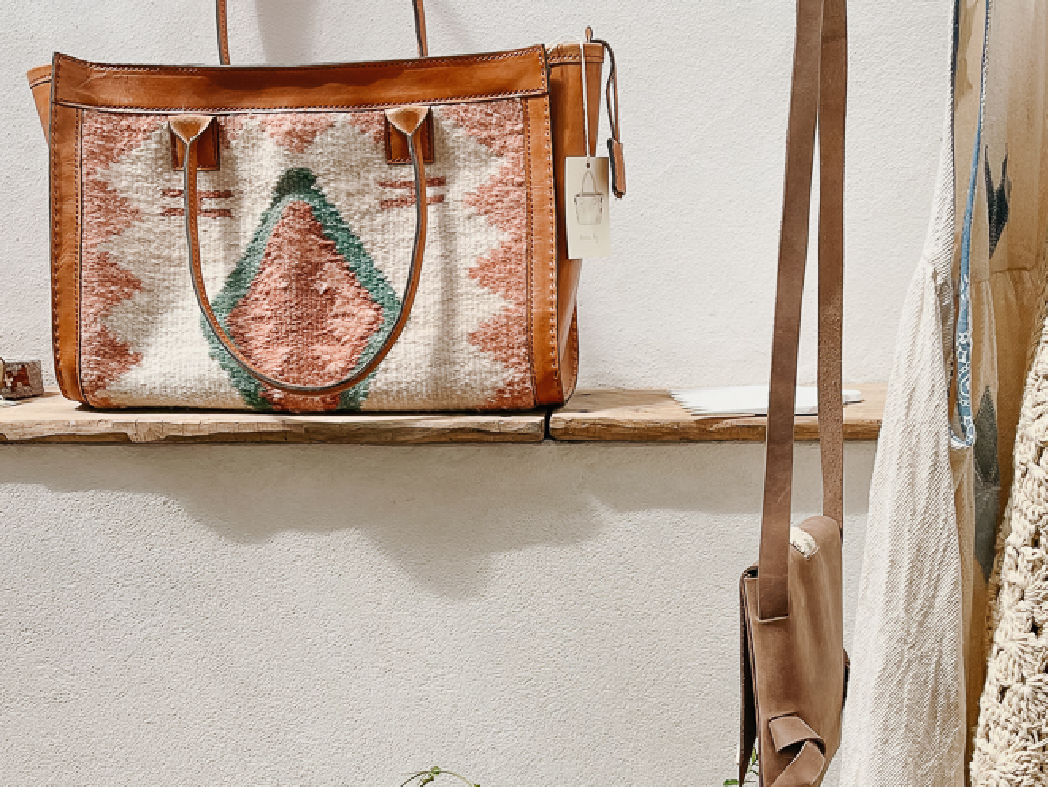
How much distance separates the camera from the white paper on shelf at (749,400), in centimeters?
115.8 cm
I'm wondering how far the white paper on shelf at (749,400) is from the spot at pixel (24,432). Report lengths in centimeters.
54.0 cm
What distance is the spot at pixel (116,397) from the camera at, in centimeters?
114.0 cm
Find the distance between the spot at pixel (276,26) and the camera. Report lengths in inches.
47.8 in
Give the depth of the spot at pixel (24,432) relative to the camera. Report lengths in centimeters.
113.9 cm
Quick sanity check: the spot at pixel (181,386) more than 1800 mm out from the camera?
no
